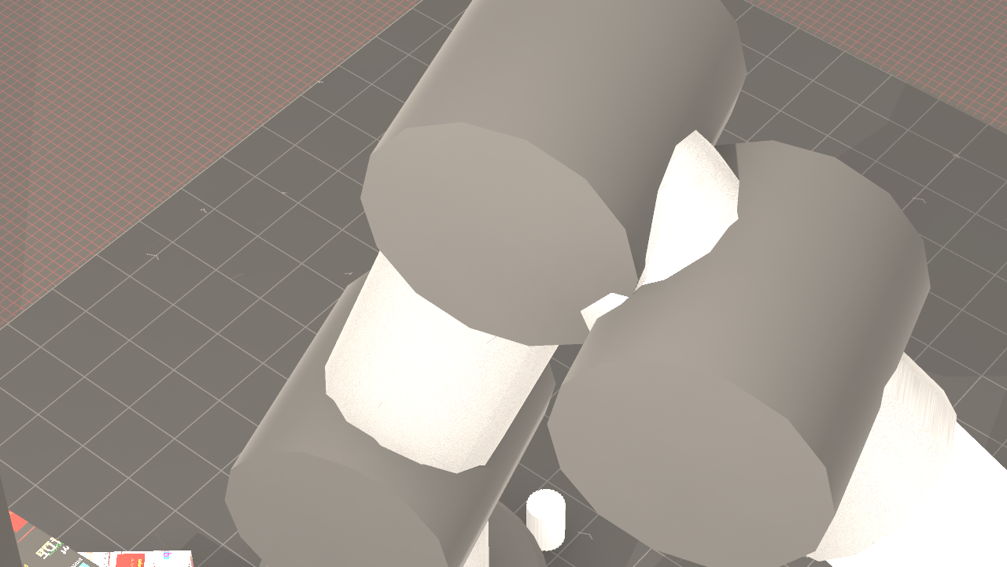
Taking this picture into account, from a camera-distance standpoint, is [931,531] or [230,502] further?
[230,502]

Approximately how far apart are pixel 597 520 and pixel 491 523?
0.07 m

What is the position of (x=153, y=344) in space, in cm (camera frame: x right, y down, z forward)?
(-17.8, 3.1, 127.3)

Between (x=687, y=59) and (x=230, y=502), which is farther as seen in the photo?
(x=230, y=502)

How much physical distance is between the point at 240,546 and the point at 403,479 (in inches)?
8.80

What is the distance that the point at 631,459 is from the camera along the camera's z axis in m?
0.85

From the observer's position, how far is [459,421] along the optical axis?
96.7 centimetres

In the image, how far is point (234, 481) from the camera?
101.9 cm

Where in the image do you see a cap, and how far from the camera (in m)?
(547, 518), 1.166 m

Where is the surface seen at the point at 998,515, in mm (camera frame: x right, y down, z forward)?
(176, 82, 888)

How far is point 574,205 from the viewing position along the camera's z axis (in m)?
0.82

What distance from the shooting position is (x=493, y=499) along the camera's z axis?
103.1 centimetres

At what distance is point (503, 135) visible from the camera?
812 mm

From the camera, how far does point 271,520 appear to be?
1.03m

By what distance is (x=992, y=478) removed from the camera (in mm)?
893

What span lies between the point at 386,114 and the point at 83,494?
0.982 ft

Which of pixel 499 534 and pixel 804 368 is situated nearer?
pixel 804 368

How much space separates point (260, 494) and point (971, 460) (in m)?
0.30
